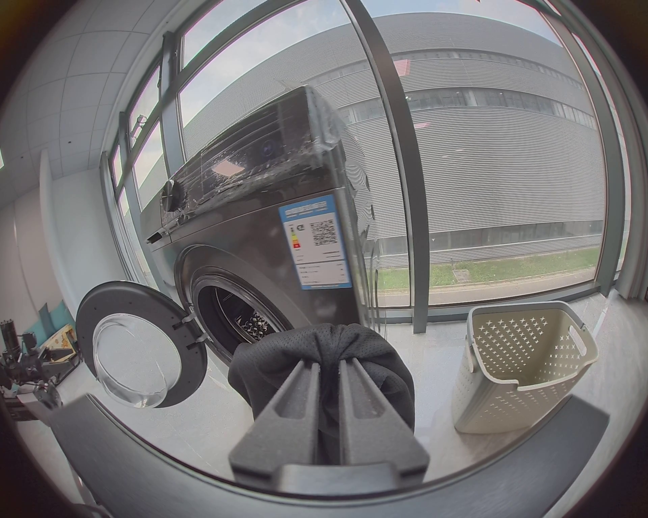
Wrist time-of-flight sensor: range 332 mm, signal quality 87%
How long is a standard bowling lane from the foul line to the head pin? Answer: A standard bowling lane is 60 feet, or about 18.3 metres, from the foul line to the head pin.
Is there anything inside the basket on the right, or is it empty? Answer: It looks empty
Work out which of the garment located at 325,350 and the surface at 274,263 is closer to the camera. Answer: the garment located at 325,350
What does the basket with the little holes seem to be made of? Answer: Plastic
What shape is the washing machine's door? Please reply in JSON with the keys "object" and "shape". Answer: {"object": "washing machine door", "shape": "round"}
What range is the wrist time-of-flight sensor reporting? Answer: The wrist time-of-flight sensor is reporting a range of 332 mm.
